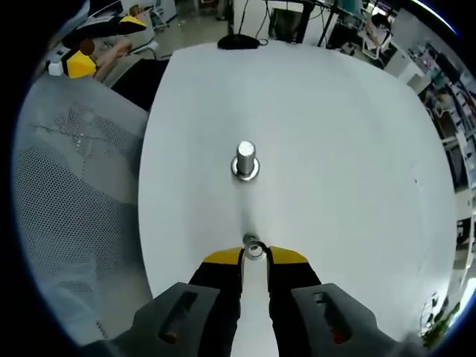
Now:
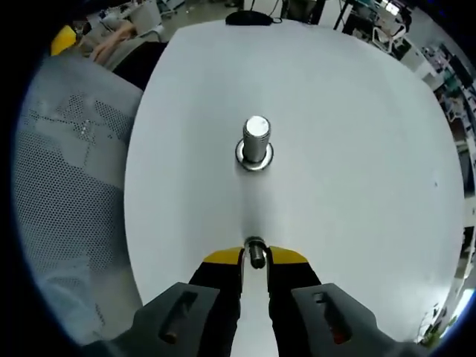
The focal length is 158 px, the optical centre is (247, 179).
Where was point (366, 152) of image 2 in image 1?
[342, 159]
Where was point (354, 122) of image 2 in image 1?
[331, 134]
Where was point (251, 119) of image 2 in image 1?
[241, 144]
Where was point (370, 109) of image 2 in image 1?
[347, 121]
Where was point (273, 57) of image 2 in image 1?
[260, 81]
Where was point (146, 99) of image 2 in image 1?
[152, 120]
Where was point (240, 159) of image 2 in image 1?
[235, 172]
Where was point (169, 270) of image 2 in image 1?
[178, 266]
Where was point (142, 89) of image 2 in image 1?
[145, 110]
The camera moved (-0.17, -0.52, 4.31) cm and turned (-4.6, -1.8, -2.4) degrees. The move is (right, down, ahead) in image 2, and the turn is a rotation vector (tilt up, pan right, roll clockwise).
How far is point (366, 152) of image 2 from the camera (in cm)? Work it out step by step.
In image 1: (342, 159)
Lens distortion: too large to triangulate
Estimated depth ≈ 17.4 cm
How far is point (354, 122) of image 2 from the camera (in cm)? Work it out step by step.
In image 1: (331, 134)
Lens distortion: too large to triangulate
Estimated depth ≈ 18.3 cm
